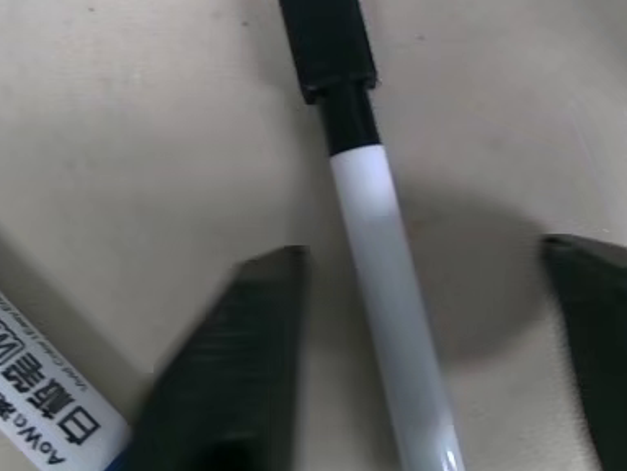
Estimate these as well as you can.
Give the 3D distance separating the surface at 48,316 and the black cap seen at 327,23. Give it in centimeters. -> 6.8 cm.
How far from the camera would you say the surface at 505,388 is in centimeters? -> 10.8 cm.
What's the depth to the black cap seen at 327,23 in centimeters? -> 10.2 cm.
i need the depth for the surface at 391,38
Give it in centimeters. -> 10.8 cm.
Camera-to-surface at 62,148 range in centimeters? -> 11.3 cm.
